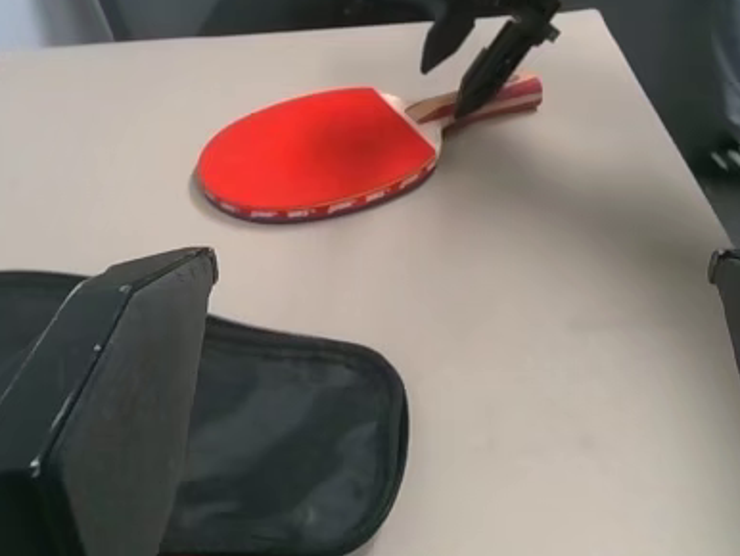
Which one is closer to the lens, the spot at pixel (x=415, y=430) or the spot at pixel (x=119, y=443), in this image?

spot at pixel (x=119, y=443)

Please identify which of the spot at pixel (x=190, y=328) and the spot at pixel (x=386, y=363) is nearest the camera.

spot at pixel (x=190, y=328)

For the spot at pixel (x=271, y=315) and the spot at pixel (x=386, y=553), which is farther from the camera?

spot at pixel (x=271, y=315)

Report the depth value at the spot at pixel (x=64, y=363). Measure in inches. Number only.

2.7

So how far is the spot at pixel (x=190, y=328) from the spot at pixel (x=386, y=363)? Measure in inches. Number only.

9.6

